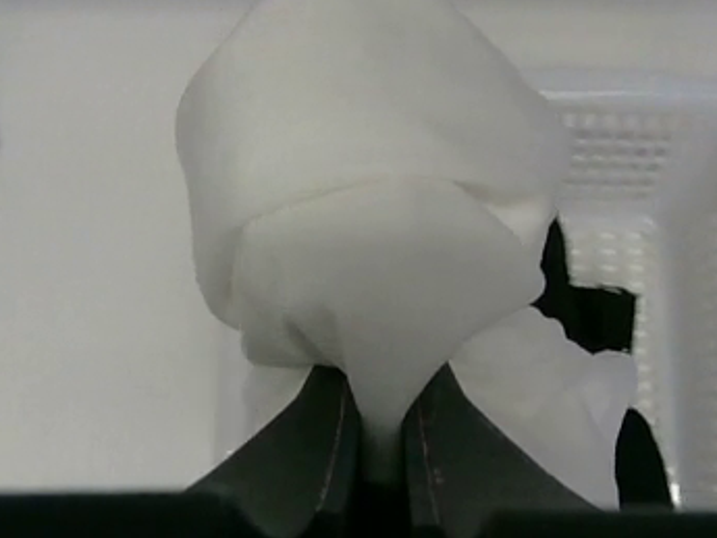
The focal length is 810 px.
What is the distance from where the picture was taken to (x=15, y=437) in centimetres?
45.9

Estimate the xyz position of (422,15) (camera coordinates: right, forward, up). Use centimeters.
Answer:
(1.2, 14.9, 4.7)

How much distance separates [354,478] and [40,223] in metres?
0.448

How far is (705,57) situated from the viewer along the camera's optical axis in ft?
1.614

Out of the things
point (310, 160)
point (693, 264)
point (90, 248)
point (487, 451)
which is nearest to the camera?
point (487, 451)

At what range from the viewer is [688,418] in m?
0.425

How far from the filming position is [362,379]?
0.372 feet

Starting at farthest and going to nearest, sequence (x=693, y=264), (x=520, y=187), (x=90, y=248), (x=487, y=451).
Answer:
(x=90, y=248)
(x=693, y=264)
(x=520, y=187)
(x=487, y=451)

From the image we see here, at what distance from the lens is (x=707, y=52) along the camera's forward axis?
1.617 ft

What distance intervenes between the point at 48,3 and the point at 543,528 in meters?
0.564

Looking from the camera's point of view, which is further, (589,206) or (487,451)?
(589,206)

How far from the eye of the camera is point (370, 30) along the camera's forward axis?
144mm

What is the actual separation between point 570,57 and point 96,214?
1.000 feet

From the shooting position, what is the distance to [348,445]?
0.092m

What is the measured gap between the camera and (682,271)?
44.1 centimetres

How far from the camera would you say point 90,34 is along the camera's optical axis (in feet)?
1.700

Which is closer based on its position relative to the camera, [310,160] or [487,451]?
[487,451]

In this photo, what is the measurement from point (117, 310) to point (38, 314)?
0.046 metres

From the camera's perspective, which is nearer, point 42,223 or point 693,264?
point 693,264

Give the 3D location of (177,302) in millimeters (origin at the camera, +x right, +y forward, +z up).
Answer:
(-104, 472, -19)

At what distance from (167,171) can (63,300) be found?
96mm

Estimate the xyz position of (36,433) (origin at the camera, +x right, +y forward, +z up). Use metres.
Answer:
(-0.179, 0.459, -0.091)

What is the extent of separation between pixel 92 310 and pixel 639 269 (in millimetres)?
315
